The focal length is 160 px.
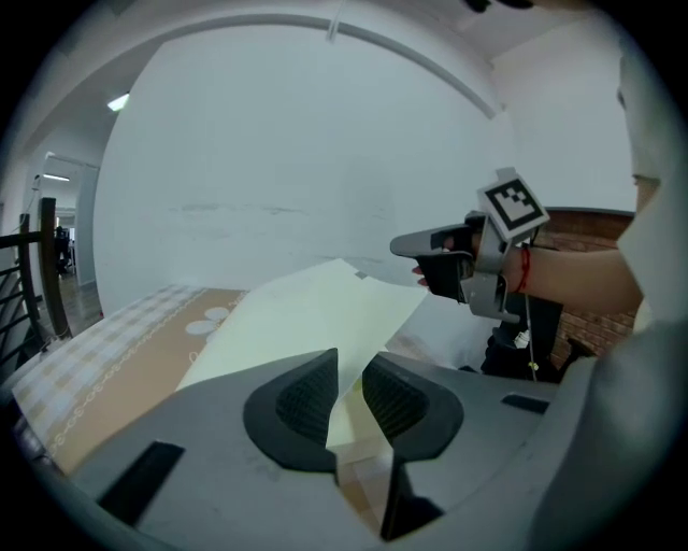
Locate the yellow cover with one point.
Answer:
(313, 322)

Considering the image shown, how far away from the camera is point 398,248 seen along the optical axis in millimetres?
218

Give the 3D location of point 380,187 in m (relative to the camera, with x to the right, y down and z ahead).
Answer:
(0.133, -0.333, 0.579)

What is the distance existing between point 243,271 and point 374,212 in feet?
1.730

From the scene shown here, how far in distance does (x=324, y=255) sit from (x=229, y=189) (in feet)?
1.326

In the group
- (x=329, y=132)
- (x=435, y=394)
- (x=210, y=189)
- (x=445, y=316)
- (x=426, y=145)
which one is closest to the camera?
(x=435, y=394)

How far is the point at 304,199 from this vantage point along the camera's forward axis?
51.9 centimetres

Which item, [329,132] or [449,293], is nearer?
[449,293]

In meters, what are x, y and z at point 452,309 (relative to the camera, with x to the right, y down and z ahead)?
(0.629, 0.214, 0.848)

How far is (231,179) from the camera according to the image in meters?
0.434

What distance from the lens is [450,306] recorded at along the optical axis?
0.838 metres

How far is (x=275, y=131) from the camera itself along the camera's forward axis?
1.424 feet

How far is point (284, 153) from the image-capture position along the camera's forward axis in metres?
0.462

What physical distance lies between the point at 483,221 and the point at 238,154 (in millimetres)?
684

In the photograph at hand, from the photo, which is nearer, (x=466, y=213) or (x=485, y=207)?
(x=485, y=207)

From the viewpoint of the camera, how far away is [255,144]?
42.7 cm

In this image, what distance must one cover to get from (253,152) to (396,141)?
1.828 ft

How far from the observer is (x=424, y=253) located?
0.190 meters
